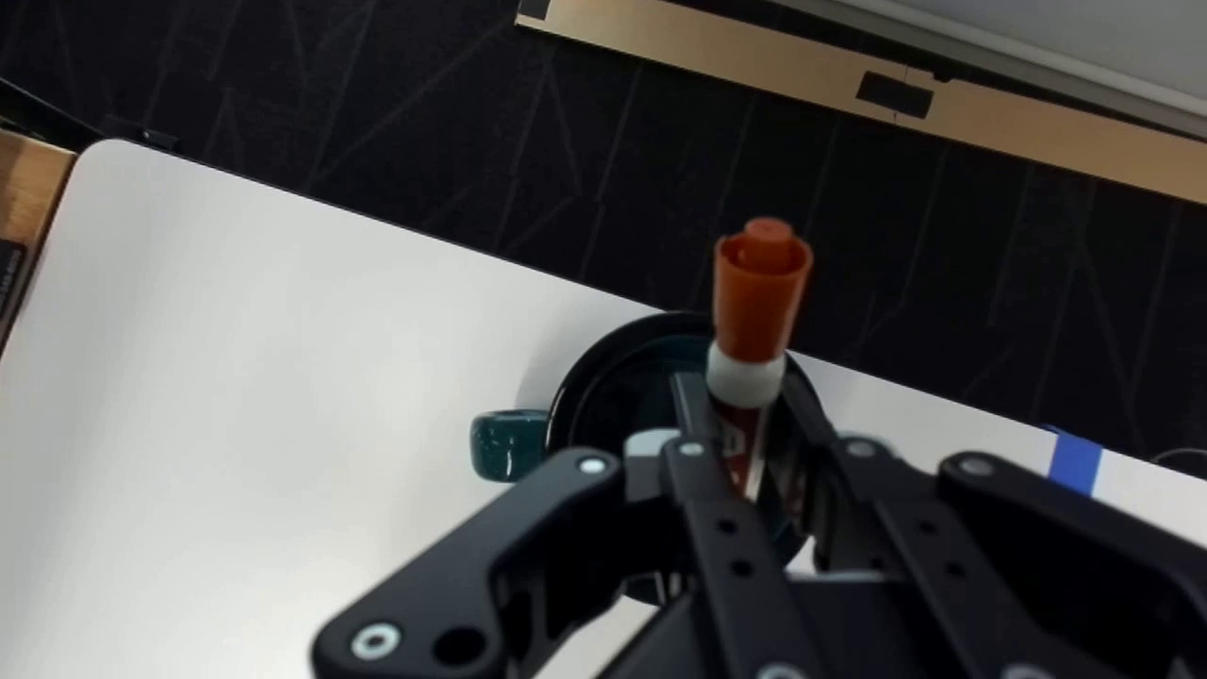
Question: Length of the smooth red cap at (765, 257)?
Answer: 3.1 cm

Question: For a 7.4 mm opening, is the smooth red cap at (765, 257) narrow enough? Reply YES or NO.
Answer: NO

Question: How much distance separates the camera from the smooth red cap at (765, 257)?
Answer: 14.3 cm

